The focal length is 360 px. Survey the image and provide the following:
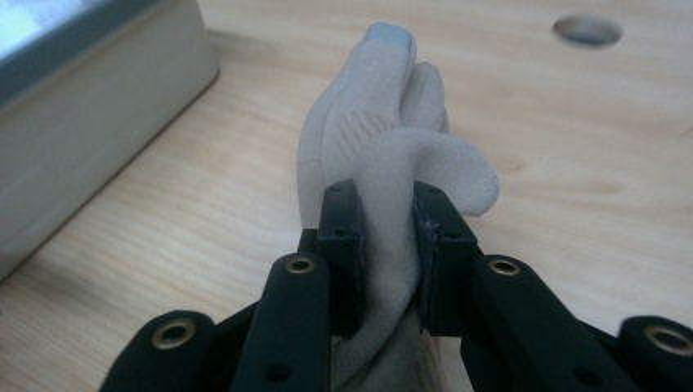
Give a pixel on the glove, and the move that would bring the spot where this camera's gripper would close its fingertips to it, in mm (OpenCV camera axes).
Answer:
[371,139], offset (-1, -23, -10)

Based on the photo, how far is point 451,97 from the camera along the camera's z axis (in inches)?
9.90

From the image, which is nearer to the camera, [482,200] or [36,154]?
[482,200]

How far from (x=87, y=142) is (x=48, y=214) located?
4.5 cm

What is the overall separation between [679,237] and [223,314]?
22.7cm

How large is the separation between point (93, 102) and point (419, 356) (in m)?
0.215

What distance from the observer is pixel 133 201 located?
21.7cm

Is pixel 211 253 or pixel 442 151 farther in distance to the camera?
pixel 211 253

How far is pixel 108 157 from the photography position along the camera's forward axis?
218 millimetres

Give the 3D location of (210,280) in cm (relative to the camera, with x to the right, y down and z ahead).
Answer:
(-7.0, 4.3, 18.2)

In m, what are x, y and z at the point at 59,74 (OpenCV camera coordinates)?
(-0.142, -0.060, 0.175)

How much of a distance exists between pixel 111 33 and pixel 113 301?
0.468 ft

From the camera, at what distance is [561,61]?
0.875ft

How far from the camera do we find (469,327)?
0.227ft

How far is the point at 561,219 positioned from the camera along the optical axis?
0.610 ft

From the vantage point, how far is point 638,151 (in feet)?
0.686

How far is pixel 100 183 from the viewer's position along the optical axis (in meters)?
0.220

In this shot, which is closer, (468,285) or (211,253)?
(468,285)
